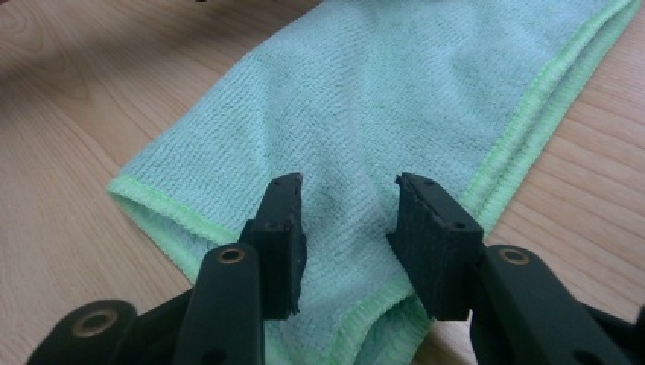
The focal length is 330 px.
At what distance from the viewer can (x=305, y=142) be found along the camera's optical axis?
114mm

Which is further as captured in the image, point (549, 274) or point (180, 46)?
point (180, 46)

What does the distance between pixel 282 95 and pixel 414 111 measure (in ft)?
0.17

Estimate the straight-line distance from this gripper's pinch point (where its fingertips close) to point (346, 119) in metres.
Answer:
0.03

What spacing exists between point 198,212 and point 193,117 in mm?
38

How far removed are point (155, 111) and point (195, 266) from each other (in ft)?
0.33

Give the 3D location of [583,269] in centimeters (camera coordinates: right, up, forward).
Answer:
(7.9, -2.6, 9.8)

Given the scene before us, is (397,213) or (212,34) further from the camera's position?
(212,34)

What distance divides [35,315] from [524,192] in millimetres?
177

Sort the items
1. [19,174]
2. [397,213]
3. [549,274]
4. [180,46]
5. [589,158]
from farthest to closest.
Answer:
[180,46]
[19,174]
[589,158]
[397,213]
[549,274]

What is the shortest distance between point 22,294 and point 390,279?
13.4cm

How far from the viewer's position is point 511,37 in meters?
0.14

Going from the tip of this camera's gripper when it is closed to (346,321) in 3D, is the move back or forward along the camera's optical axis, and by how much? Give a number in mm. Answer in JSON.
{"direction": "back", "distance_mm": 32}

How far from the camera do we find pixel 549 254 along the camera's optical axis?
0.10 metres

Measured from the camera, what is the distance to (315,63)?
13.2 centimetres

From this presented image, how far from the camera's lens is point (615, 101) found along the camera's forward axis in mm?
129

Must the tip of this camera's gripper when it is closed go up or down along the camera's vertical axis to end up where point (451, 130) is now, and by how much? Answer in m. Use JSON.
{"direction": "up", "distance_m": 0.024}

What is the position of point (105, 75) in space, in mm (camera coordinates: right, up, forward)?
(-125, 62, 190)

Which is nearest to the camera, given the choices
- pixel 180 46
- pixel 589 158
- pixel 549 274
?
pixel 549 274

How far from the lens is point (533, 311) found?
5.1cm

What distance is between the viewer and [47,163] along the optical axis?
15.7 centimetres

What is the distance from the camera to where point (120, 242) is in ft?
0.42

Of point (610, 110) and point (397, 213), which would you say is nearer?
point (397, 213)

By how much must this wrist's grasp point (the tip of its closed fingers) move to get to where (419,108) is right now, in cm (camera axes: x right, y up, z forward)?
(2.8, 3.4, 1.1)

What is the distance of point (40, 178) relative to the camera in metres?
0.15

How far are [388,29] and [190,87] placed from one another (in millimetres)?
104

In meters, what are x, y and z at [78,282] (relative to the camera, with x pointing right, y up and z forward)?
(-0.090, -0.037, 0.121)
